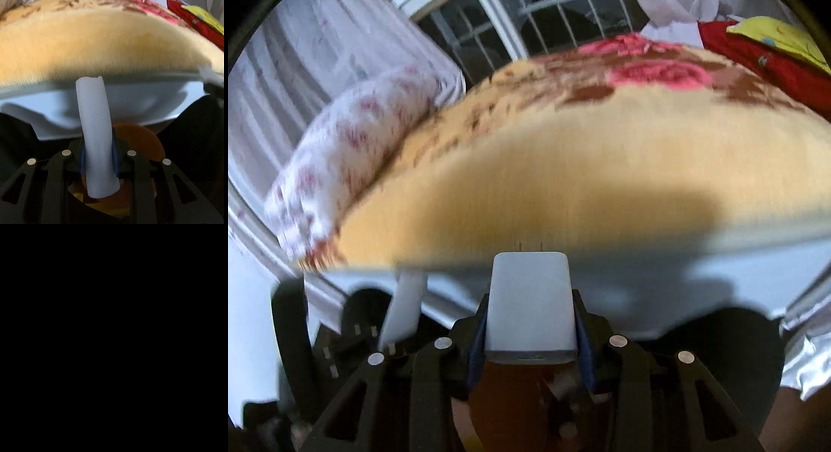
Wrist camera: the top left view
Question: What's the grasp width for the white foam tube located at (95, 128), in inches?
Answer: 0.9 in or so.

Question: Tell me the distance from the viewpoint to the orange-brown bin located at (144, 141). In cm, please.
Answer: I'd estimate 35.2 cm.

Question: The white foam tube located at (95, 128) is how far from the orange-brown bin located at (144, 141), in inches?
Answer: approx 12.6 in

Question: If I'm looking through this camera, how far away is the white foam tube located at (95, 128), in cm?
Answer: Looks like 9.1 cm.

